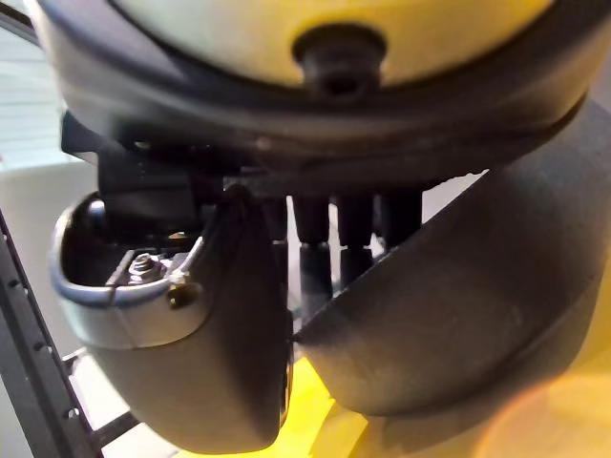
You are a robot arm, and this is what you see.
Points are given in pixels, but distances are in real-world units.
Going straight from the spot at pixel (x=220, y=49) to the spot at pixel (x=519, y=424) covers 12.5 cm.
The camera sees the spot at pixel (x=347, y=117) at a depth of 4.8 cm.
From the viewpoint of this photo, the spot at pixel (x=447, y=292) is 8.1 cm away.
